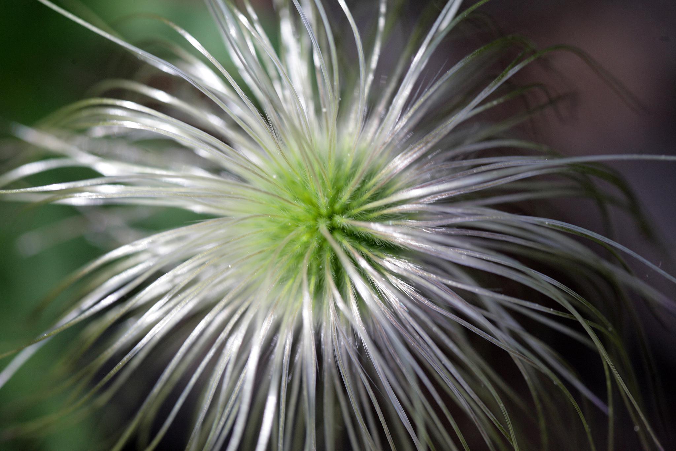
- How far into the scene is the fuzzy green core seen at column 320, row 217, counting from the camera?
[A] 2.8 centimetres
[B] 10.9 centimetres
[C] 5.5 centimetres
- [C]
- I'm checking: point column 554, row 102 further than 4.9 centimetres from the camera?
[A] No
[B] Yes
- [B]
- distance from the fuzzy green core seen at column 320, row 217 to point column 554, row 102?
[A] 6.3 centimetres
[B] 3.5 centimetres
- [B]
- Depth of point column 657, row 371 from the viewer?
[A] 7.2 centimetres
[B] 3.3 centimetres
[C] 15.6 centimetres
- [A]
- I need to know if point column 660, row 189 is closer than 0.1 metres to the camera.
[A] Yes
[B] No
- [A]
